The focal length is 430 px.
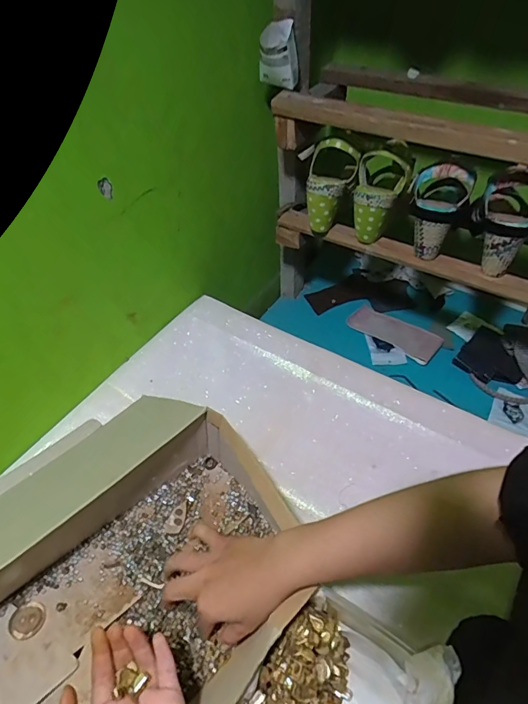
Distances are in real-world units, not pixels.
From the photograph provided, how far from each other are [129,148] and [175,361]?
312 mm

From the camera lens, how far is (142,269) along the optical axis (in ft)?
2.106

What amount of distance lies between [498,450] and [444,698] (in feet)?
1.013

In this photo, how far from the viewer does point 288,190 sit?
79.8 centimetres

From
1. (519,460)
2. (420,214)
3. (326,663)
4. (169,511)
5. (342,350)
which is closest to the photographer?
(519,460)

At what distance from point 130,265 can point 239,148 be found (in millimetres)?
273

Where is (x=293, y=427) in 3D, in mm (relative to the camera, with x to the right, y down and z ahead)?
(42, 108, 621)

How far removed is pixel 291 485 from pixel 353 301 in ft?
1.664

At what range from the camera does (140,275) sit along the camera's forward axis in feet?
2.119

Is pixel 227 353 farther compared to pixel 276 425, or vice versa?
pixel 227 353

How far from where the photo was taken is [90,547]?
497 mm

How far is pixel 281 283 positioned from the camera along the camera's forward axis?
0.980m

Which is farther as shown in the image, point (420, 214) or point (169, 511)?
point (420, 214)

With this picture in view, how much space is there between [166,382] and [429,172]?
0.486 meters

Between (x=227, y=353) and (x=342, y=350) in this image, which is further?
(x=342, y=350)

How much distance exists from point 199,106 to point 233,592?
2.044 ft

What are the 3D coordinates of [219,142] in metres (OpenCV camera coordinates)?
(-0.069, -0.328, 0.679)

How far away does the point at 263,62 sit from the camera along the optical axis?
2.029 ft

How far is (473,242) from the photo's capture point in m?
0.706

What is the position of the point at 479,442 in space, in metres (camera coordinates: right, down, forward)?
(0.289, 0.122, 0.581)

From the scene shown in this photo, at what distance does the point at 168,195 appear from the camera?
0.626 metres

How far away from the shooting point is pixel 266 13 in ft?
1.917

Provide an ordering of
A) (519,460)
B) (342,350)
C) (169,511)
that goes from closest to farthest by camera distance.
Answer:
(519,460) < (169,511) < (342,350)
